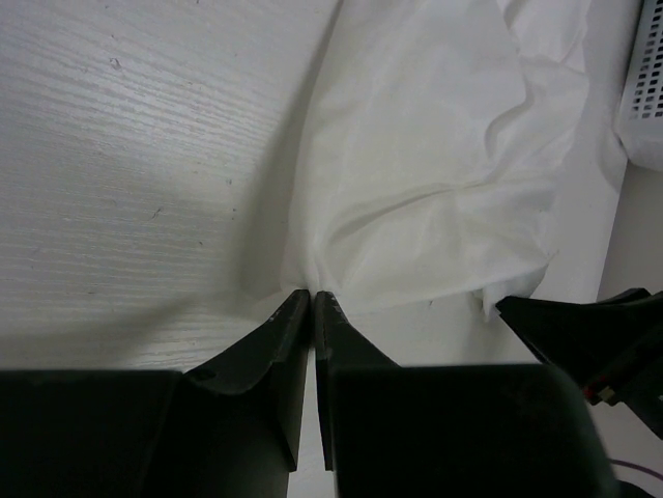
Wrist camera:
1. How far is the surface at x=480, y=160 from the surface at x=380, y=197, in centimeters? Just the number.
10.4
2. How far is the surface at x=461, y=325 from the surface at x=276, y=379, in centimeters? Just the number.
26.8
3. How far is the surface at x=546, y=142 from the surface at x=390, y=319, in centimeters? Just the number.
22.2
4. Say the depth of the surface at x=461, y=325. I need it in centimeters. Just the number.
31.3
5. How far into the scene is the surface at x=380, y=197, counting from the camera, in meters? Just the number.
0.209
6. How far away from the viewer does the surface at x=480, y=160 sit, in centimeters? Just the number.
27.1
